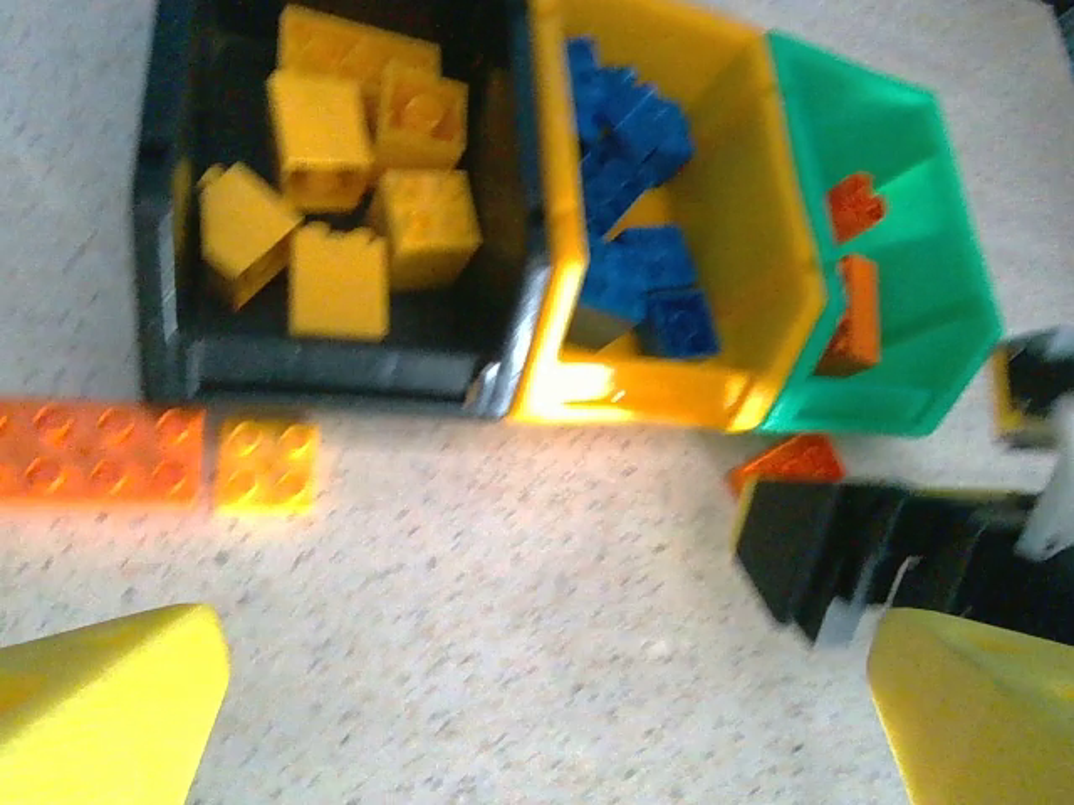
**Question:** Poking the orange brick @ (69, 451) so it moves toward the image's vertical centre line: right or left side?
A. left
B. right
**Answer:** A

**Question:** Suppose the robot wants the orange brick @ (69, 451) to leave its view as fast as possible. Should it rotate the camera right or left?
A. right
B. left
**Answer:** A

